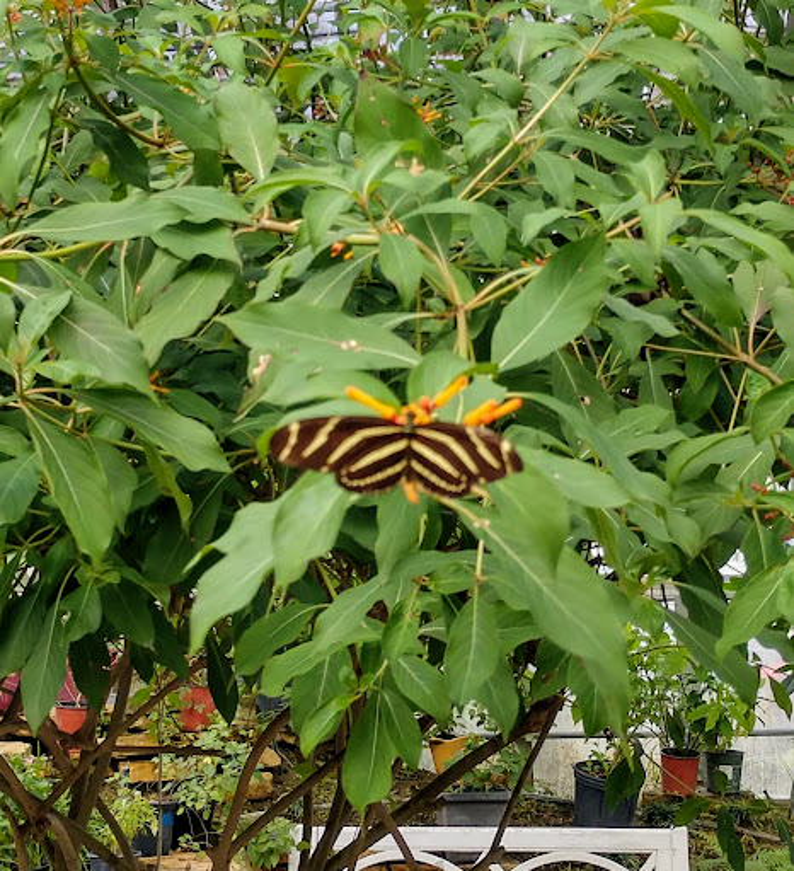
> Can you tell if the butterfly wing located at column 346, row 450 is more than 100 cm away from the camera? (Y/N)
N
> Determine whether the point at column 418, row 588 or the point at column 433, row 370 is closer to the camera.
the point at column 433, row 370
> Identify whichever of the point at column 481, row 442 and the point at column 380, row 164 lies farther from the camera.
the point at column 380, row 164
